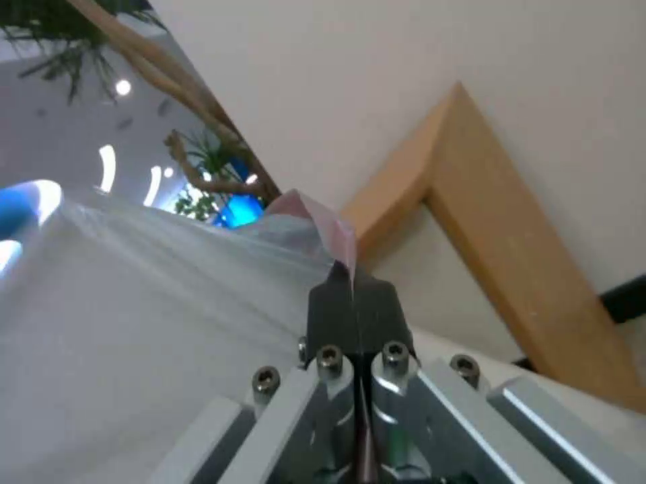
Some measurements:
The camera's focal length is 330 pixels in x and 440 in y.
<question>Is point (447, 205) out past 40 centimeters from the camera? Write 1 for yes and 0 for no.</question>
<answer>0</answer>
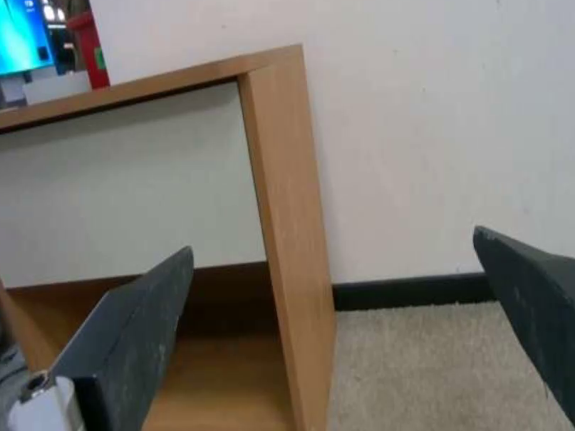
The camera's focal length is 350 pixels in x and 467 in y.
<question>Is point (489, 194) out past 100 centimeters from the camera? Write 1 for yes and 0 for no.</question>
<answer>0</answer>
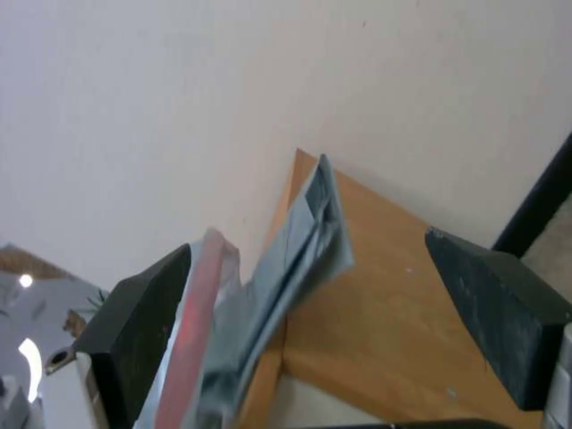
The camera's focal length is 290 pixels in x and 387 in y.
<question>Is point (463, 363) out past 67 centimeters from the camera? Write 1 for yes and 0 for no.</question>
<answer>0</answer>
